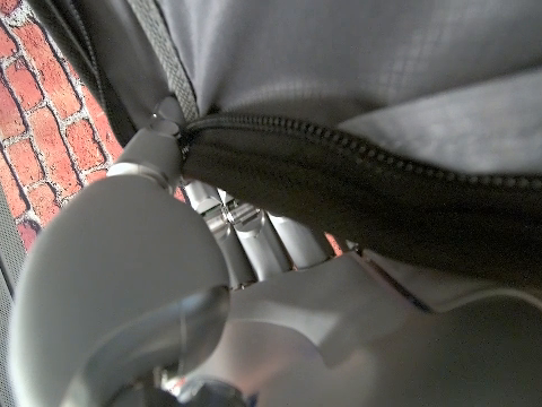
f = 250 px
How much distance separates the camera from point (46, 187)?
about 497 millimeters
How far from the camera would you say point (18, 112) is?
about 483 millimeters
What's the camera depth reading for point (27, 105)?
about 482 millimeters
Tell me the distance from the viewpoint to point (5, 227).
about 1061 millimeters
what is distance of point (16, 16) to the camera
about 440 millimeters
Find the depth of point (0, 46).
about 458 millimeters
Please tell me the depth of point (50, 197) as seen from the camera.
about 500 millimeters
